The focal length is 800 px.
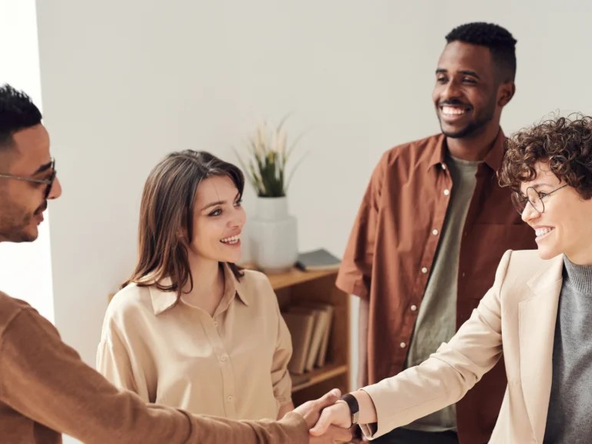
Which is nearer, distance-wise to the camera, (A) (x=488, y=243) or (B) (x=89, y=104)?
(A) (x=488, y=243)

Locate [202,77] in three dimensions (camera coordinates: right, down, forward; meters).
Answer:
(-0.41, -0.63, 3.48)

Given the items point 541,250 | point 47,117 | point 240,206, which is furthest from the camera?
point 47,117

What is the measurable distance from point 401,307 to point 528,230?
449mm

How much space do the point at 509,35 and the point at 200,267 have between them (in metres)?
1.20

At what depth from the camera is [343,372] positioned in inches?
147

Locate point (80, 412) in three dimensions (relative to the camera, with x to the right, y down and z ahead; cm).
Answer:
(-41, 37, 154)

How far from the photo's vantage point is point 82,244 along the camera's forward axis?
310 cm

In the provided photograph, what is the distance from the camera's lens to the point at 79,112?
302cm

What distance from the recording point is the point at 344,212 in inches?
170

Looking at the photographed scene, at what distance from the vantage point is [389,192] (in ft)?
8.39

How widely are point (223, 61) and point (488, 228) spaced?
166 cm

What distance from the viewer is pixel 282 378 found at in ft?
7.80

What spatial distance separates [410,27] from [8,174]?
3.08m

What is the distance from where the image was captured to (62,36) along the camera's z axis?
9.63 feet

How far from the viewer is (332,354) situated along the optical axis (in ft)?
12.3

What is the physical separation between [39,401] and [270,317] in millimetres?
926

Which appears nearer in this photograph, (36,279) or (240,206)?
(240,206)

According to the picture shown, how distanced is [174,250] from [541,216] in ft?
3.17

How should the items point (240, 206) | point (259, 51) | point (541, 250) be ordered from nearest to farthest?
point (541, 250), point (240, 206), point (259, 51)

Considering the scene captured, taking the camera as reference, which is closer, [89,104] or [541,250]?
[541,250]

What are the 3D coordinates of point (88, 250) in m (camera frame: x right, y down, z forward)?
(-0.81, 0.11, 3.13)

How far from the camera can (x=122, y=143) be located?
10.5 ft
